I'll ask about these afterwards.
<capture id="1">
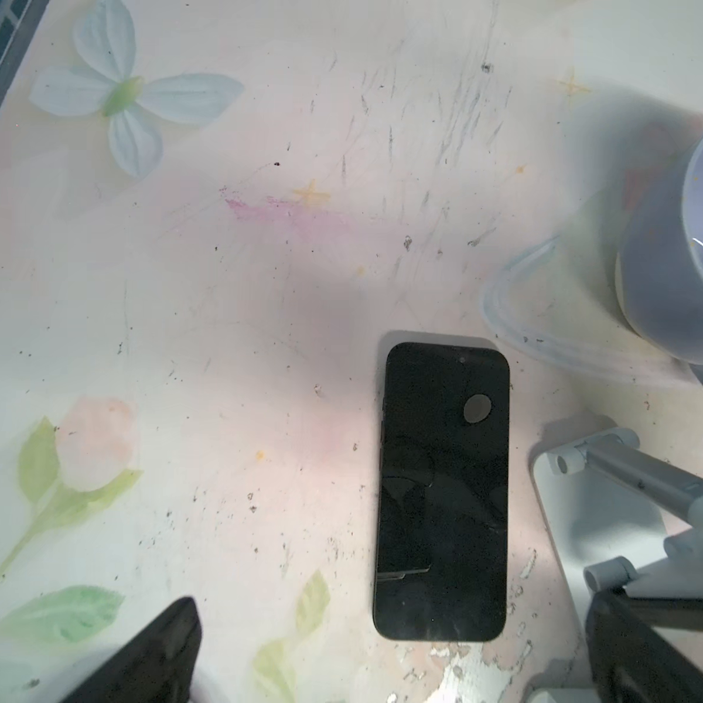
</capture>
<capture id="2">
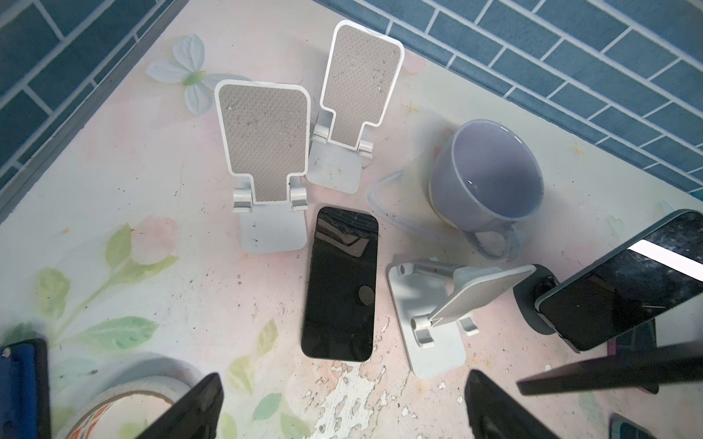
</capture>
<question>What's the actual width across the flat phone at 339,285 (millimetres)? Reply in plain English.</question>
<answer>About 74 mm, judging by the image.</answer>
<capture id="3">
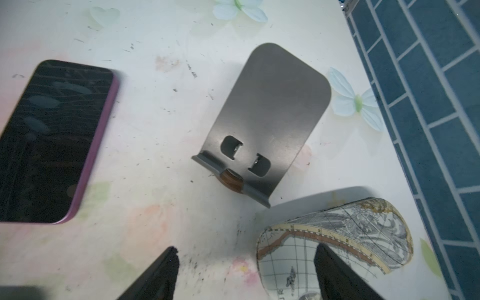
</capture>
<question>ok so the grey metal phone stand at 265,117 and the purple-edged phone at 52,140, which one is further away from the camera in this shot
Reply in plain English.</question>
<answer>That's the purple-edged phone.</answer>
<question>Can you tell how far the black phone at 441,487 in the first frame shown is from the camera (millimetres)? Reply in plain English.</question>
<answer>Close to 220 mm.</answer>
